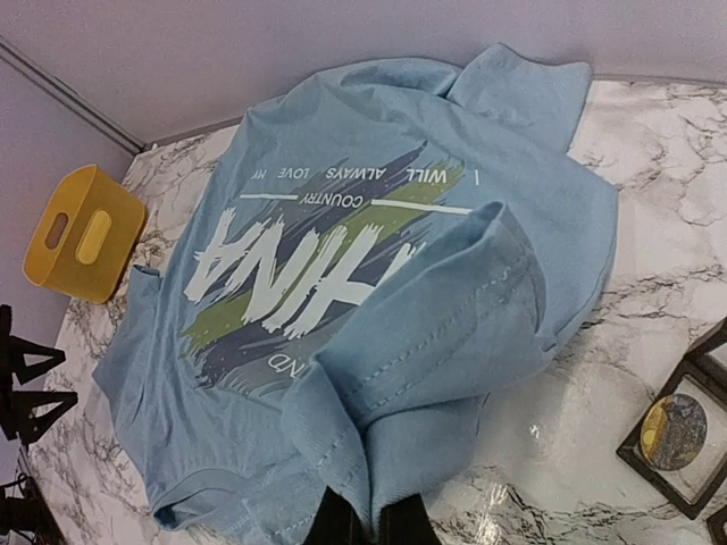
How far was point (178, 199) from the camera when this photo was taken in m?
0.54

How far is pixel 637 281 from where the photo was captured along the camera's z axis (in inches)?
8.18

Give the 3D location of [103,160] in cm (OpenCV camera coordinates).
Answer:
(-56.5, -24.7, 73.8)

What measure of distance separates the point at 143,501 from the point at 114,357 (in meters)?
0.20

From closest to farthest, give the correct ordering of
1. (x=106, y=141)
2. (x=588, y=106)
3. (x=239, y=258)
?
(x=588, y=106) < (x=239, y=258) < (x=106, y=141)

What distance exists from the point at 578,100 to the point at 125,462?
23.98 inches

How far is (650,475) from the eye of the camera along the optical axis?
155 millimetres

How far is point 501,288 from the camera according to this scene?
9.8 cm

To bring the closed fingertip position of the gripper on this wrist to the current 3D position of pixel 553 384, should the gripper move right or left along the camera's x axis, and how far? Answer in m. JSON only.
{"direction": "right", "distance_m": 0.122}

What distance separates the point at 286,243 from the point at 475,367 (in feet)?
0.98

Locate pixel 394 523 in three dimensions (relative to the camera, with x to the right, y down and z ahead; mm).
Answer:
(7, 46, 61)

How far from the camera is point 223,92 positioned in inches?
20.39

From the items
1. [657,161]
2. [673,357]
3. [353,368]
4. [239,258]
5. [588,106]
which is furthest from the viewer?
[239,258]

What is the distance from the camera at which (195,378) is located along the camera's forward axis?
363mm

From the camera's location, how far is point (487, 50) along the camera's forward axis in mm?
318

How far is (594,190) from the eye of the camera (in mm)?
237

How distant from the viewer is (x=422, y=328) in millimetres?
94

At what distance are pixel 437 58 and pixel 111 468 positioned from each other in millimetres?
610

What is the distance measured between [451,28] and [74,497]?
76.6 cm

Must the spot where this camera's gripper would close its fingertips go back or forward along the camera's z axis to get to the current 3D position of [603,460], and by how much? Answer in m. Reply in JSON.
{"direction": "forward", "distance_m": 0.085}

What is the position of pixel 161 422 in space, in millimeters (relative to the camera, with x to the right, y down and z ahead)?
(-207, 165, 366)

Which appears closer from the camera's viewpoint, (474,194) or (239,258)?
(474,194)

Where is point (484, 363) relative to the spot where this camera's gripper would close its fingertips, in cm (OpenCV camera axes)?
(3.3, -2.7, 0.5)

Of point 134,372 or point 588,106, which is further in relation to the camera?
point 134,372

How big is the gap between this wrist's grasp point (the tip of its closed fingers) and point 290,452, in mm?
211

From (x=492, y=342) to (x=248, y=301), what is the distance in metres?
0.30

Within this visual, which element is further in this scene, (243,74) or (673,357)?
(243,74)
